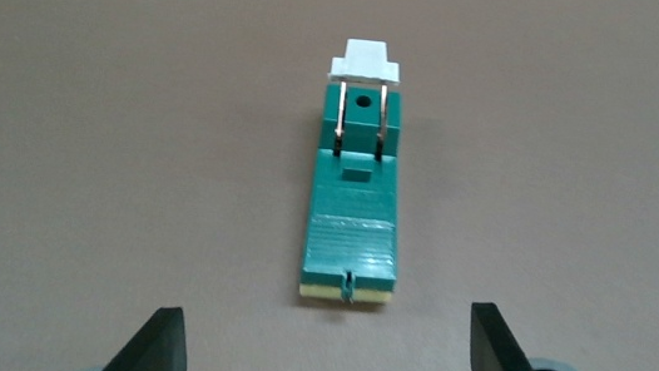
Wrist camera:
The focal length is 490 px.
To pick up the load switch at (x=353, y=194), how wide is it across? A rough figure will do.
Somewhere near 4 centimetres.

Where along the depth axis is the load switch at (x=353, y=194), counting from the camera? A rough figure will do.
It's 24 centimetres away.

